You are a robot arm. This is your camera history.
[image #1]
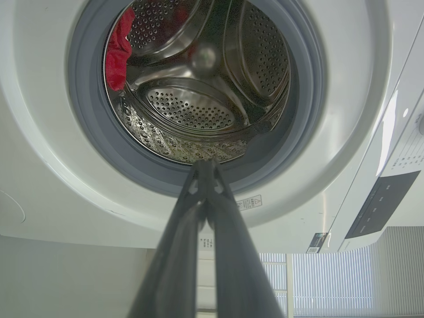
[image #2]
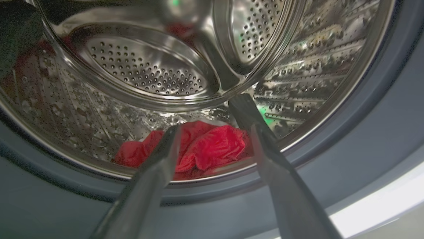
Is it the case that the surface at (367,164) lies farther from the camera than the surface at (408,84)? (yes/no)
Yes
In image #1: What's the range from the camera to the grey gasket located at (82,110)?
Approx. 31.4 cm
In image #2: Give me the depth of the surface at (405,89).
Approx. 14.1 cm
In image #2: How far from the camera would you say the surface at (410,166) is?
Approx. 14.1 cm
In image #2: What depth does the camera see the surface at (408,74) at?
Approx. 13.7 cm
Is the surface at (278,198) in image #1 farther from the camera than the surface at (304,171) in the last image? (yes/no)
Yes
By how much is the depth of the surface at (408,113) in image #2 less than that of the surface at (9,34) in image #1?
11.3 cm
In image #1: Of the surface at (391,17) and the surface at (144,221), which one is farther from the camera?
The surface at (144,221)
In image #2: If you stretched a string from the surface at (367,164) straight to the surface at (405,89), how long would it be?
Approx. 7.6 cm
